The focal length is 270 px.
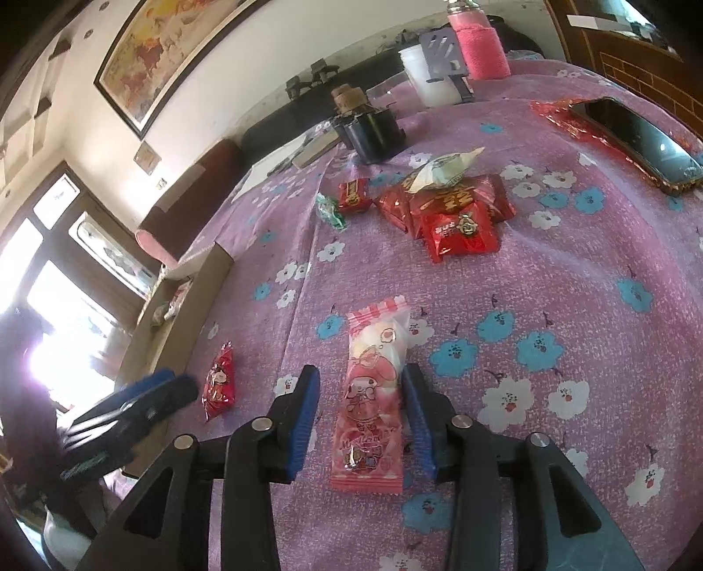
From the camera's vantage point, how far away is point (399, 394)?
110 millimetres

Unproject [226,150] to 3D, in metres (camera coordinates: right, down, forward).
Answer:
(-0.880, -1.018, 1.440)

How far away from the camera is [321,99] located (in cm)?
114.8

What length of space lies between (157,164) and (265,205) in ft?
7.824

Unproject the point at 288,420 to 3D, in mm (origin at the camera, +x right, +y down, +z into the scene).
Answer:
(-23, 38, 82)

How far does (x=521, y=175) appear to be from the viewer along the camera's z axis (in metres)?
0.165

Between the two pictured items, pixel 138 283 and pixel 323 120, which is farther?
pixel 138 283

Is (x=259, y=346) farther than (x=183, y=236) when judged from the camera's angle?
No

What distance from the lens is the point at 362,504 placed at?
0.101 m

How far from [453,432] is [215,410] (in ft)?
0.576

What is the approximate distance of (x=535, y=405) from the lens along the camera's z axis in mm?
90

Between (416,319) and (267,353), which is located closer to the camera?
(416,319)

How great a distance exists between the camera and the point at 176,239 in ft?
3.726

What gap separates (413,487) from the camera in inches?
3.78

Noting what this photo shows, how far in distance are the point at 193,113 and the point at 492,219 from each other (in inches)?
87.55

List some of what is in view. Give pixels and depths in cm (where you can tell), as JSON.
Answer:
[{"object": "pink cartoon-printed packet", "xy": [374, 400], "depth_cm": 10.9}, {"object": "pink bottle", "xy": [478, 39]}, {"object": "phone", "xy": [636, 136]}]

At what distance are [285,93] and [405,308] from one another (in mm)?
1770

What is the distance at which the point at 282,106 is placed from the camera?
132.3 cm
